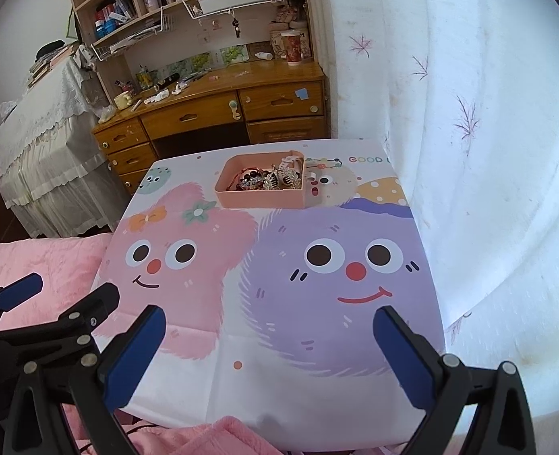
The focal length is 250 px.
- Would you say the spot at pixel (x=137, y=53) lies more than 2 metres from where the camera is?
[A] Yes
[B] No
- B
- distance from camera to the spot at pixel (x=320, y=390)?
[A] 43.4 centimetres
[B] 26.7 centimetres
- B
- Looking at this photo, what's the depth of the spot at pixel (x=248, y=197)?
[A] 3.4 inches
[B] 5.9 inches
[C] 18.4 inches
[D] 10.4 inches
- C
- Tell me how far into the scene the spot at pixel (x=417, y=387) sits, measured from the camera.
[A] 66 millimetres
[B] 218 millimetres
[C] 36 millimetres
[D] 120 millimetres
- A
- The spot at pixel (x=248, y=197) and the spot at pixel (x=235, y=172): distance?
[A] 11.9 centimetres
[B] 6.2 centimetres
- A
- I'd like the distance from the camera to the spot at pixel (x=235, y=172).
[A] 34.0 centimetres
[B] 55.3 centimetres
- B
